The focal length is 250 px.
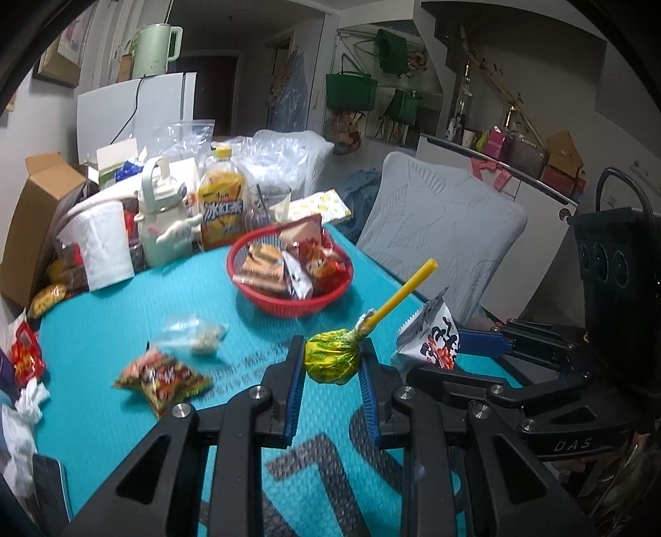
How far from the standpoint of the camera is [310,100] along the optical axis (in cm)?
168.2

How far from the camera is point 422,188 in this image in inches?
25.79

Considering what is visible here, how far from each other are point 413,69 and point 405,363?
9.624ft

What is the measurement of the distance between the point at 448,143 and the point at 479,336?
5.633 ft

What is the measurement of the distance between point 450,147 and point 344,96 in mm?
925

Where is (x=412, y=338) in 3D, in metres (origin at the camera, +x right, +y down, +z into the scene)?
(0.043, 0.031, 0.125)

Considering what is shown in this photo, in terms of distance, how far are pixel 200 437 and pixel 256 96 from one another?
362.4cm

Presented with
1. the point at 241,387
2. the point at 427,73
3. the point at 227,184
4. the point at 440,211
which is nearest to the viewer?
the point at 241,387

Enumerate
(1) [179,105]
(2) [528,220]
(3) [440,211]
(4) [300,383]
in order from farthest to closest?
(2) [528,220] > (1) [179,105] > (3) [440,211] > (4) [300,383]

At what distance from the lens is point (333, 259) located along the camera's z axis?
35.7 cm

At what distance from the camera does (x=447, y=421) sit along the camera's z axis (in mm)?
67

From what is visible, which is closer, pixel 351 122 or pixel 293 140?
pixel 293 140

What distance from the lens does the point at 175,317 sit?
259 millimetres

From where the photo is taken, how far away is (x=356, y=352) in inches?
4.26

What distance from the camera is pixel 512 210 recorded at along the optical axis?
489 mm

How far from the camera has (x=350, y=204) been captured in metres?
1.691

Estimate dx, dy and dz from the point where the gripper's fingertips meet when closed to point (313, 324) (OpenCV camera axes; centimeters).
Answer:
(-2.2, 2.7, 21.3)

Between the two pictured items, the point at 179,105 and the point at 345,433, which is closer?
the point at 345,433

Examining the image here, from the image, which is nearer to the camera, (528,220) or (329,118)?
(528,220)

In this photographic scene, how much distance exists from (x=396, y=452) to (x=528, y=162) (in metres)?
1.600

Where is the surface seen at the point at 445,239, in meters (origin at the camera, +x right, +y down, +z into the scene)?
(0.307, -0.105, 0.617)

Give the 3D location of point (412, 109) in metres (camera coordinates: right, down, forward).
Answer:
(0.848, -1.735, 2.067)

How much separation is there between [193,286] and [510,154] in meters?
1.661

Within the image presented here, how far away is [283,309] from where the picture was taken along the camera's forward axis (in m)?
0.316

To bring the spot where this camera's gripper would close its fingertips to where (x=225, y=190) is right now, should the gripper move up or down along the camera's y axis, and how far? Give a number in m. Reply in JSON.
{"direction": "up", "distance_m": 0.186}

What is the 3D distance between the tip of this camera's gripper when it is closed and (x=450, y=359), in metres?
0.078

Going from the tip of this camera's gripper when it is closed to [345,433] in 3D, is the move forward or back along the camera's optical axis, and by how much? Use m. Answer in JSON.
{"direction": "forward", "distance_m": 0.094}
